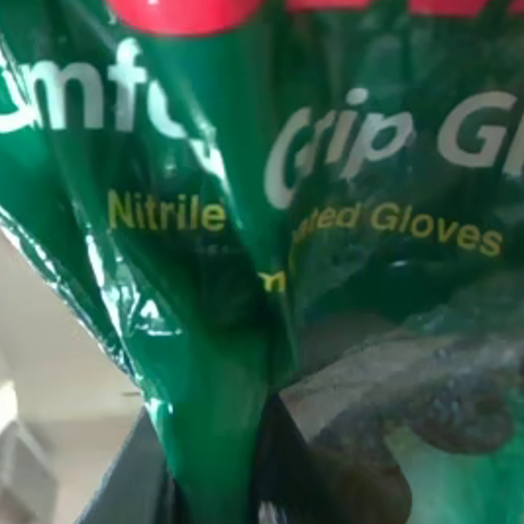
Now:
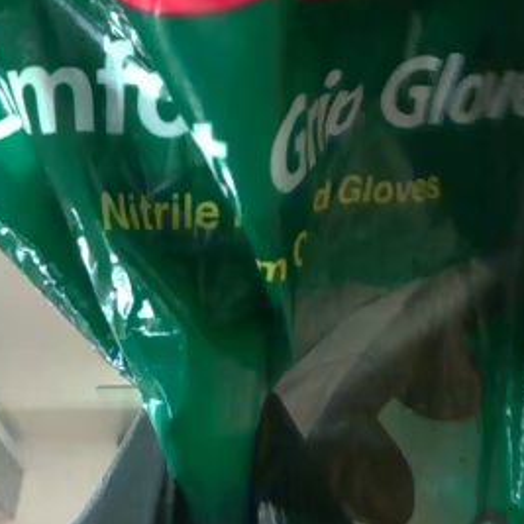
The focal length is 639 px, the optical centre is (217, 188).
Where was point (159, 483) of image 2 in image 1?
on the gripper
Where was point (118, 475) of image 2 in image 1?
on the gripper
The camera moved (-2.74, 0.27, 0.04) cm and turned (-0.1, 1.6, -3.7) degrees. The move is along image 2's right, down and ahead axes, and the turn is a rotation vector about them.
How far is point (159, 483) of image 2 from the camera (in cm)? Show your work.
In image 1: it moves with the camera, so can't triangulate
Depth ≈ 6.7 cm
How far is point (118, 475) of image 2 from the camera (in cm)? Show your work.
In image 1: it moves with the camera, so can't triangulate
Depth ≈ 6.7 cm
